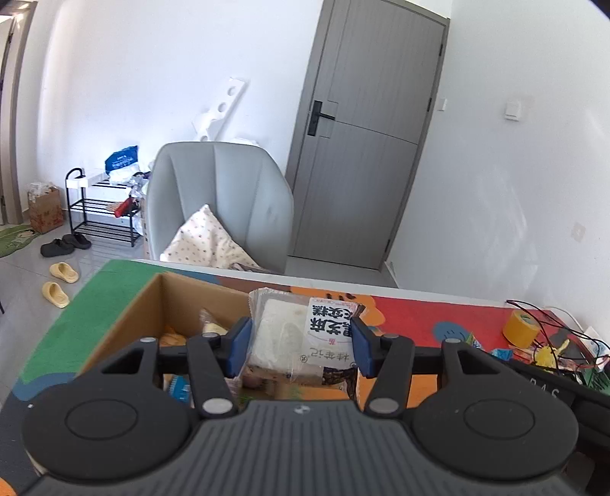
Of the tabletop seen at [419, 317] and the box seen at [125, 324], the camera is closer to the box.
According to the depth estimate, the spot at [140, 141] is 5.3 ft from the camera.
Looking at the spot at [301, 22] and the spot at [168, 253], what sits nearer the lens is the spot at [168, 253].
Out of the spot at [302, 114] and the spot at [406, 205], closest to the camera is the spot at [302, 114].
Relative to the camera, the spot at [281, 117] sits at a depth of 5.3 ft.
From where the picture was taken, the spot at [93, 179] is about 5.0 ft away.
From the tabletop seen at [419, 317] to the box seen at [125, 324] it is 1.5 ft.
